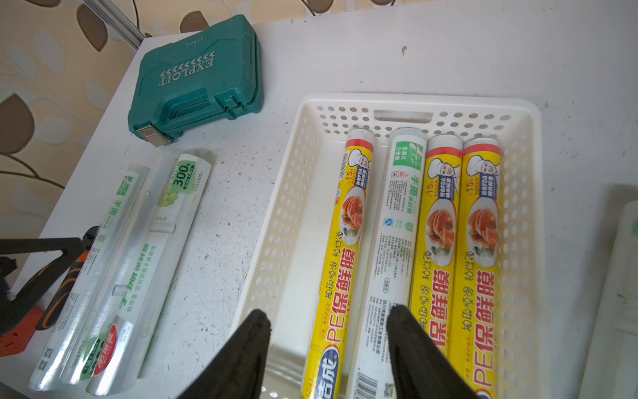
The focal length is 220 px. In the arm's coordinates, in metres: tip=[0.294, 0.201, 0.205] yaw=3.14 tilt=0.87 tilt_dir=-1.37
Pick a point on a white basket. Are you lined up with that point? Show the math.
White basket: pixel (414, 98)
Going straight down, the gripper lands at: (359, 305)
Offset right in the picture ≈ 0.082 m
Offset up in the picture ≈ 0.204 m
Picture right, in the arm's axes = (cos(yaw), sin(yaw)) = (cos(3.14), sin(3.14)) = (-1.000, 0.002)
Picture up, in the arm's axes = (-sin(yaw), cos(yaw)) = (-0.002, -1.000)
Move = offset right · picture right + offset up · picture up = 0.082 · (-1.000, 0.002) + 0.204 · (-0.002, -1.000) = (-0.082, -0.204) m
Target = tip + move = (0.294, 0.201) + (-0.082, -0.204) = (0.212, -0.003) m
Length of the move = √((-0.082)² + (-0.204)²) = 0.220 m
Lined up (within 0.02 m)? 0.220 ≥ 0.02, so no
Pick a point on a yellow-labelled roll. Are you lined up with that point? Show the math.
Yellow-labelled roll: pixel (344, 241)
Going straight down, the gripper lands at: (359, 305)
Offset right in the picture ≈ -0.010 m
Offset up in the picture ≈ 0.065 m
Picture right, in the arm's axes = (cos(yaw), sin(yaw)) = (cos(3.14), sin(3.14)) = (-1.000, 0.002)
Picture up, in the arm's axes = (-sin(yaw), cos(yaw)) = (-0.002, -1.000)
Move = offset right · picture right + offset up · picture up = -0.010 · (-1.000, 0.002) + 0.065 · (-0.002, -1.000) = (0.010, -0.065) m
Target = tip + move = (0.294, 0.201) + (0.010, -0.065) = (0.304, 0.136) m
Length of the move = √(0.010² + (-0.065)²) = 0.066 m
Lined up (within 0.02 m)? 0.066 ≥ 0.02, so no
